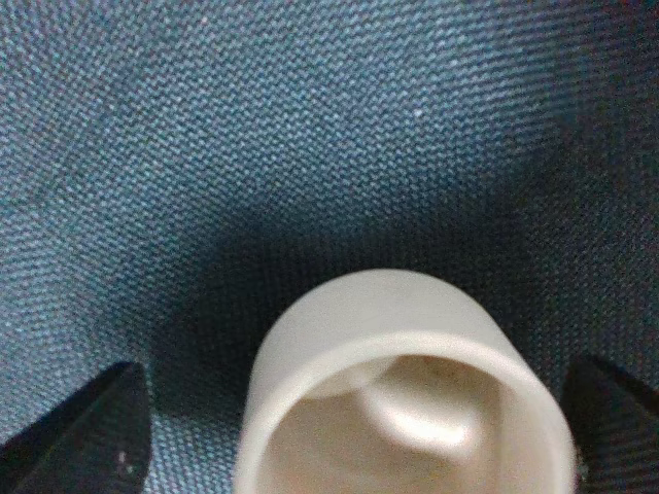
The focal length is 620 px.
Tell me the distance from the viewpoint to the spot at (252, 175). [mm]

About 126 millimetres.

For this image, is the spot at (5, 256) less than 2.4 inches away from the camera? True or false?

False.

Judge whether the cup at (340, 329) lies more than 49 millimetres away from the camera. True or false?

True.

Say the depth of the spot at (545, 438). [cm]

The spot at (545, 438) sits about 10.2 centimetres away.

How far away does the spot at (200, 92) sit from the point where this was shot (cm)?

Looks like 12.1 centimetres.

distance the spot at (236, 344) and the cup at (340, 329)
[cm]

Roughly 4.2 centimetres.

